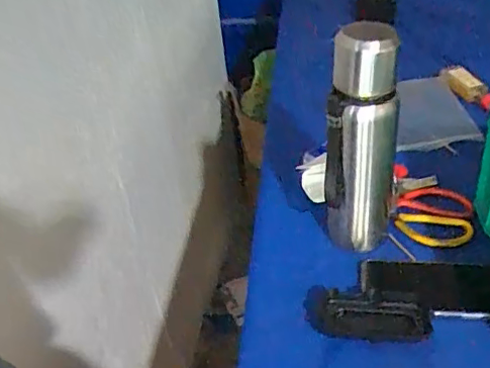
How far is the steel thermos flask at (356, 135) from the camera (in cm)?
59.5
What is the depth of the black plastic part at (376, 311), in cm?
57.4
